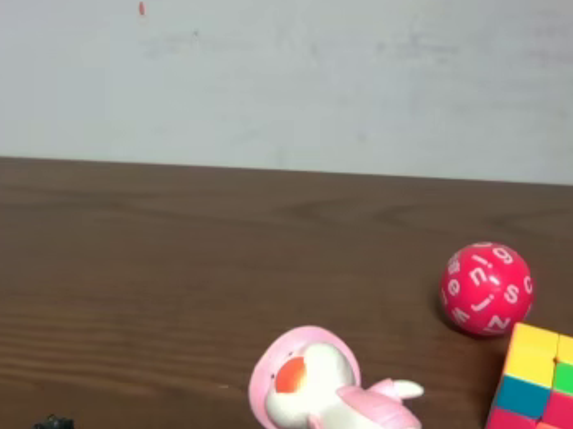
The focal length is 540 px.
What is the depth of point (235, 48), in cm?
53.4
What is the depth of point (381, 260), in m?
0.460
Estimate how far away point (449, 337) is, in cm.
37.6
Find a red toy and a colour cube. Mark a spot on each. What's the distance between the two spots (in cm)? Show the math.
Red toy: pixel (486, 285), depth ≈ 34.5 cm
Colour cube: pixel (547, 400), depth ≈ 27.3 cm
Gap in the image plane ≈ 5.7 cm
Depth gap = 34.5 − 27.3 = 7.2 cm
Straight-line distance = √(gap in the image plane² + depth gap²) = √(5.7² + 7.2²) = 9.2 cm
